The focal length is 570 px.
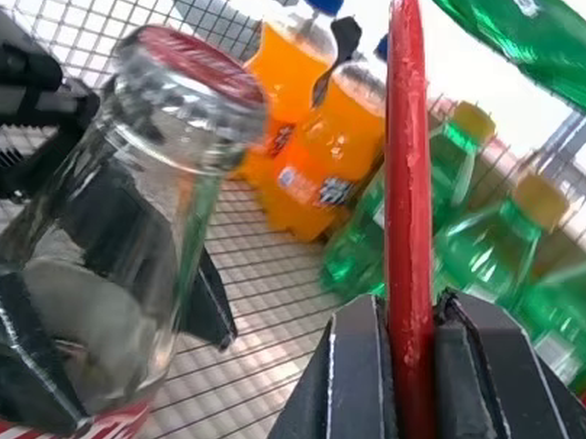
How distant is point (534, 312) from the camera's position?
1.036ft

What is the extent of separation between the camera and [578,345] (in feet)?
1.00

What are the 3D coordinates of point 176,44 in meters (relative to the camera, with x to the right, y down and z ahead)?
(-0.025, -0.039, 0.132)

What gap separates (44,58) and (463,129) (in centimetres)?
26.8

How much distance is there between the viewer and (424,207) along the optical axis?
7.8cm

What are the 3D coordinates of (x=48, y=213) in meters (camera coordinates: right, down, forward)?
(-0.055, -0.001, 0.135)

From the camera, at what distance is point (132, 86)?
0.406ft

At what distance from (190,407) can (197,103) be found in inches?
7.54

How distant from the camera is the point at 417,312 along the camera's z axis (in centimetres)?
7.4

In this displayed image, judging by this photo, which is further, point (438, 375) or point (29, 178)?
point (29, 178)

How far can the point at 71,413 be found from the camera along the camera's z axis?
0.11 metres

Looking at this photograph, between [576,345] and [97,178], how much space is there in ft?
0.91

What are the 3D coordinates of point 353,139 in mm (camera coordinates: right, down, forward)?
(41, -53, 387)

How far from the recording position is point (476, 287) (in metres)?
0.31

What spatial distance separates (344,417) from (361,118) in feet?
1.09

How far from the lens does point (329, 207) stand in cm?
40.6

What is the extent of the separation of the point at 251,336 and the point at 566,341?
18.0 centimetres

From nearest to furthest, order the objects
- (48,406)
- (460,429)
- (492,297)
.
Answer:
(460,429), (48,406), (492,297)

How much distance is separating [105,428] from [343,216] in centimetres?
28.8

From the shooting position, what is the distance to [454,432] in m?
0.06

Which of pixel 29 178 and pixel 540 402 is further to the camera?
pixel 29 178

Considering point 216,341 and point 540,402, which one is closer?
point 540,402

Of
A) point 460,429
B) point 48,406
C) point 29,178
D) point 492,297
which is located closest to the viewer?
point 460,429
